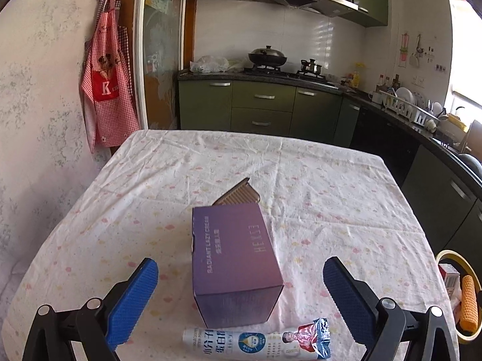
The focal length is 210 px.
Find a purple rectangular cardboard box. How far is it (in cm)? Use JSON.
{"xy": [237, 278], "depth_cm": 11.6}
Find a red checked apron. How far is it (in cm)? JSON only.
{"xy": [106, 85], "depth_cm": 71.2}
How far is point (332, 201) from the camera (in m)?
0.303
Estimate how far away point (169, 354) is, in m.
0.132
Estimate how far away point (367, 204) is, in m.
0.305
